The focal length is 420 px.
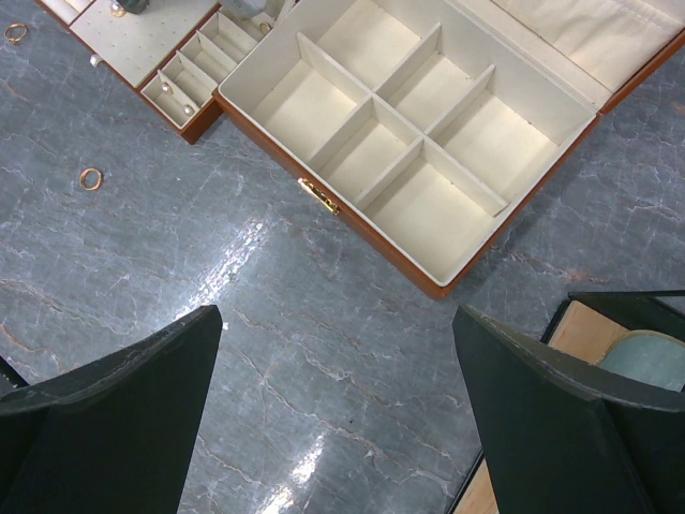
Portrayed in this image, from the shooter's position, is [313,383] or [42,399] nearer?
[42,399]

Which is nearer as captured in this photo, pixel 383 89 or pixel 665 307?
pixel 665 307

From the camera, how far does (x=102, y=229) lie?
369 millimetres

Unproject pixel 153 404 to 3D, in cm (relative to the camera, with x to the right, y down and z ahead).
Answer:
(-4.5, 3.5, 9.8)

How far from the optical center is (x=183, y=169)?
0.371 metres

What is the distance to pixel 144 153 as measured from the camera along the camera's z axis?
375 millimetres

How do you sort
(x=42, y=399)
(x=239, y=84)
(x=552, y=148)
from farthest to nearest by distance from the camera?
(x=552, y=148) > (x=239, y=84) > (x=42, y=399)

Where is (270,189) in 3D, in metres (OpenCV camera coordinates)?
(-0.062, -0.058, 0.364)

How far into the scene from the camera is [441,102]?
358 millimetres

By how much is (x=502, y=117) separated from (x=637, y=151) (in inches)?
4.53

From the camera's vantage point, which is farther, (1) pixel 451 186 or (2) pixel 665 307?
(1) pixel 451 186

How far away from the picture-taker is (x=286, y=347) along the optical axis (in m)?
0.346

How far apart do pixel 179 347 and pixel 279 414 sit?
0.819ft

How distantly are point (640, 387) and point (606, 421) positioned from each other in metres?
0.018

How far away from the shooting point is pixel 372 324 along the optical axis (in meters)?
0.344

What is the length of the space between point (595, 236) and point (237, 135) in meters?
0.315

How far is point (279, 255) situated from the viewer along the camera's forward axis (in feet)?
1.169

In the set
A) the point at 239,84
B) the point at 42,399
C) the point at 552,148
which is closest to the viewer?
the point at 42,399

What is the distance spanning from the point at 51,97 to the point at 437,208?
1.214 feet

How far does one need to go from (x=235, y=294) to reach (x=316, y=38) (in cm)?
23.4

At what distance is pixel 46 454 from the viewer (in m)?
0.063

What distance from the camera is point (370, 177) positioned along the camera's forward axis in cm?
35.3

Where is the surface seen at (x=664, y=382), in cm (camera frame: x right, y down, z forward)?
(21.9, 8.5, 28.3)
